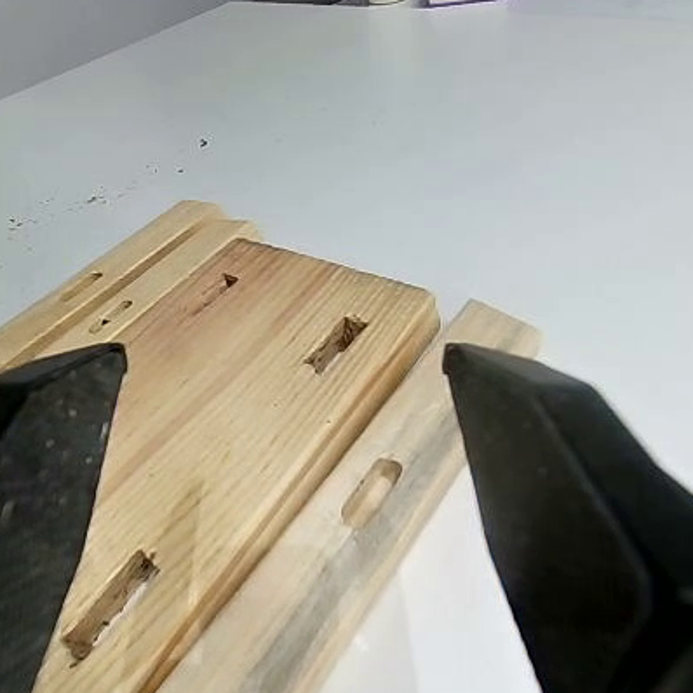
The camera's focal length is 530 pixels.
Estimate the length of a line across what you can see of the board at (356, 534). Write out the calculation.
True span ≈ 3.3 cm
Opposite edges: (311, 500), (396, 565)
Apparent span = sqrt((396 - 311)^2 + (565 - 500)^2) = 107 px
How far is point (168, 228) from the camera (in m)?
0.336
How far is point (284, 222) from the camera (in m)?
0.363
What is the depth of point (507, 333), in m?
0.206
